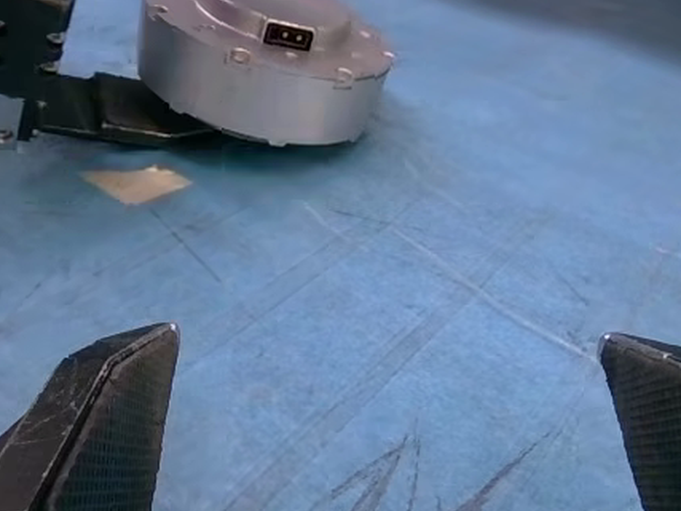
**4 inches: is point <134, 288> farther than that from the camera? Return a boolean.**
true

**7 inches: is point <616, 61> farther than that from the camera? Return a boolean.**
true

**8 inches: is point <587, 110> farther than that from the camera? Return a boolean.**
true

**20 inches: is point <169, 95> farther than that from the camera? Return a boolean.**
false

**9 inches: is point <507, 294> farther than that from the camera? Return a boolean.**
false

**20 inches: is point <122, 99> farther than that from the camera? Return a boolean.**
false

